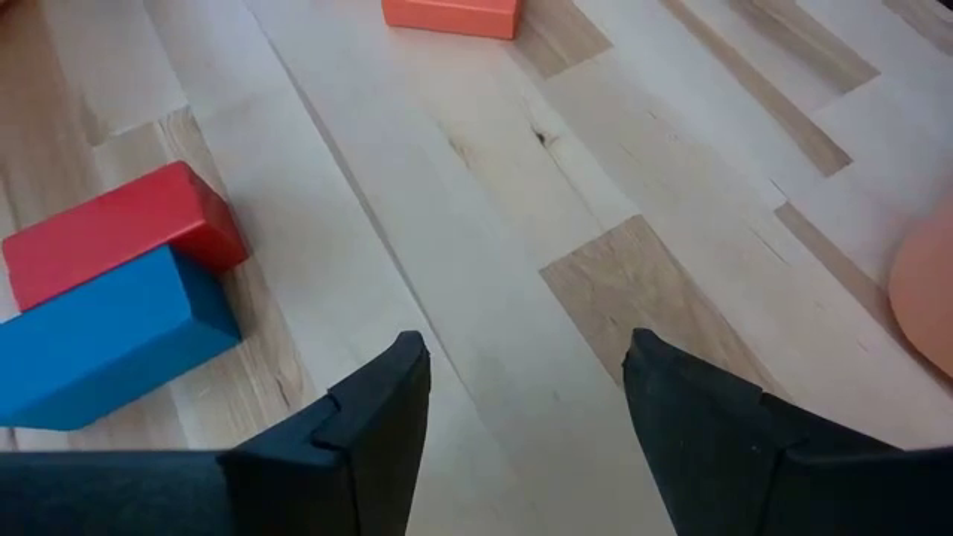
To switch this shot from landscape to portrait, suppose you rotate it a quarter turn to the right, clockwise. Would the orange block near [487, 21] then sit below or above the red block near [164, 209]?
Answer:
Below
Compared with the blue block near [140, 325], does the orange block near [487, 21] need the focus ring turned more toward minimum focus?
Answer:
No
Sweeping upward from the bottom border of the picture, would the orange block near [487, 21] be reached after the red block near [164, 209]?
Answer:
Yes
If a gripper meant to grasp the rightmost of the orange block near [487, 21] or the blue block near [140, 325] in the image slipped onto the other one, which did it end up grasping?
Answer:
The blue block
